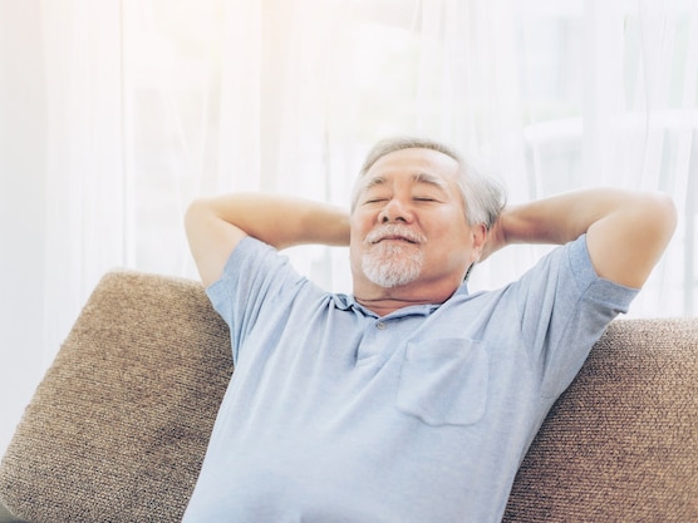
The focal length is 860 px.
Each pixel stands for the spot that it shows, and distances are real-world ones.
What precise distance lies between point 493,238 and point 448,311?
0.25 m

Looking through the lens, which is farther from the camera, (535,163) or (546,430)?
(535,163)

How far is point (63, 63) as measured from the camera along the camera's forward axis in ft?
8.05

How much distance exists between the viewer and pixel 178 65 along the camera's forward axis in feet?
7.74

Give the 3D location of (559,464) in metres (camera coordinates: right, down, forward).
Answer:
(0.33, 0.32, 1.34)

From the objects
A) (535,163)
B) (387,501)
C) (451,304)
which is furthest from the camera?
(535,163)

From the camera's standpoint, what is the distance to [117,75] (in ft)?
7.85

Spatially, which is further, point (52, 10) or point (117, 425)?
point (52, 10)

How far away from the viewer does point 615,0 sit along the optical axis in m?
1.77

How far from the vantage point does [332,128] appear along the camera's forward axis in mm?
2097

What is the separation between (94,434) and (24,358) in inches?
51.4

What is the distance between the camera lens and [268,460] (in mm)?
1312

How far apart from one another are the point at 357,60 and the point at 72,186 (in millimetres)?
932

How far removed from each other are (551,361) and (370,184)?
0.50 metres

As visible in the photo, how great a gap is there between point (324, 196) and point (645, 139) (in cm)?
78

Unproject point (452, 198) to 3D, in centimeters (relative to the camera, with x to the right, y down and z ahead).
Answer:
(19, -12, 159)

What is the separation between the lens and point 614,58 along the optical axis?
177 cm

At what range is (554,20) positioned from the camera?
1.88 metres

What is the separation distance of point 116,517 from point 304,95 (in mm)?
1084

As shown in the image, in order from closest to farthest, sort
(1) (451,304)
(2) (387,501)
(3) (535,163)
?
(2) (387,501) → (1) (451,304) → (3) (535,163)

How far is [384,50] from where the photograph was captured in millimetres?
2073

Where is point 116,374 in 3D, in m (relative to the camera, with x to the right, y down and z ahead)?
(-0.45, 0.22, 1.64)

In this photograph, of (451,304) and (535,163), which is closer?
(451,304)
